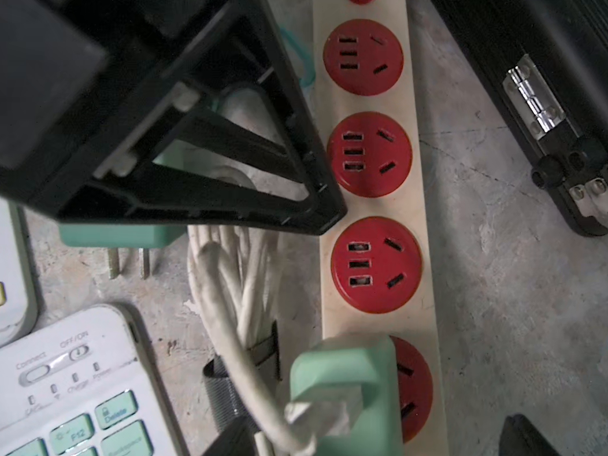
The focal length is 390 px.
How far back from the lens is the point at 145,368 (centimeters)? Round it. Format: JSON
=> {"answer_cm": 17}
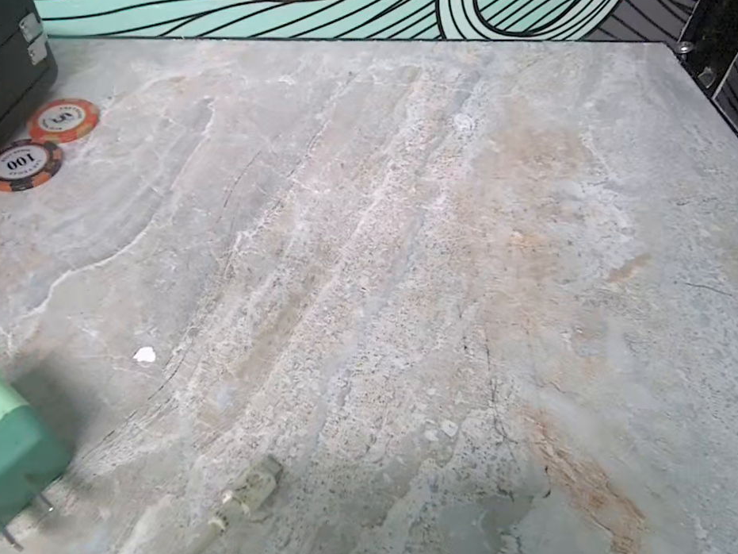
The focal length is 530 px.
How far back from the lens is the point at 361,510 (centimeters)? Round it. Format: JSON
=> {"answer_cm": 18}
